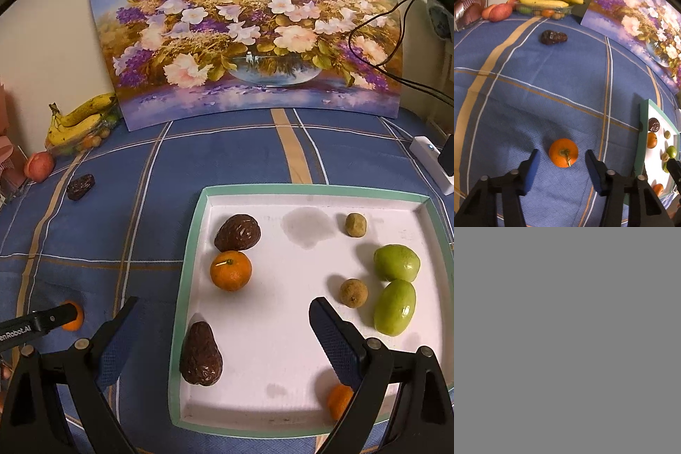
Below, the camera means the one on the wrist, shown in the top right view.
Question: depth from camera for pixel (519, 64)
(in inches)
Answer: Estimated at 6.1in.

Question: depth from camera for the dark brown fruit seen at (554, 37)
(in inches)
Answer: Estimated at 6.7in.

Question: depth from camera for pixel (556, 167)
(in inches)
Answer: Estimated at 5.0in.

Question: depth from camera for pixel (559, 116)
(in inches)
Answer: Estimated at 5.9in.

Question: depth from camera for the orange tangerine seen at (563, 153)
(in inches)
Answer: Estimated at 4.4in.

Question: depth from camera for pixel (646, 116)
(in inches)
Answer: Estimated at 6.9in.

